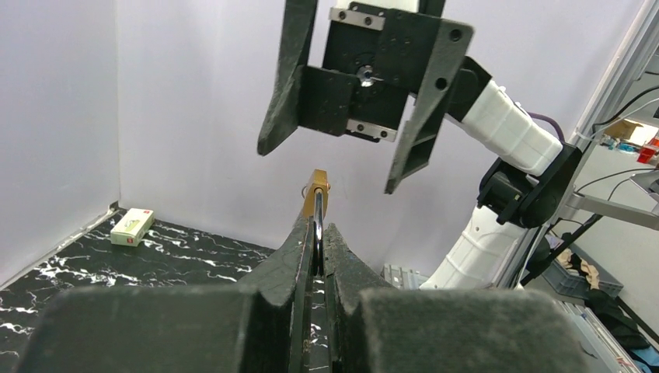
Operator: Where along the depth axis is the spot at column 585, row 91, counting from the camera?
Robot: It's about 680 millimeters away.
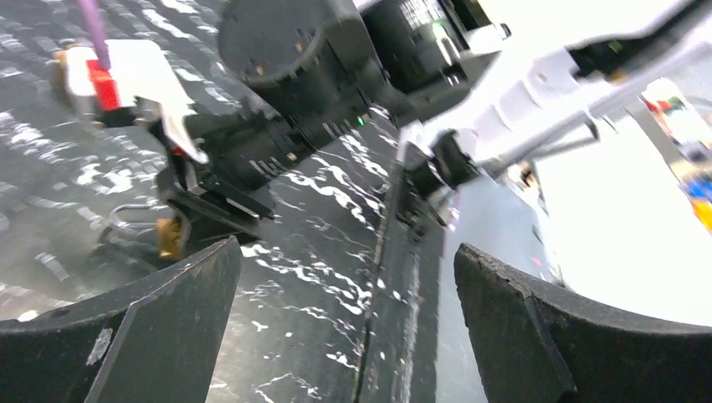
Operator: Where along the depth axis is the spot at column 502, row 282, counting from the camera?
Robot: It's about 102 millimeters away.
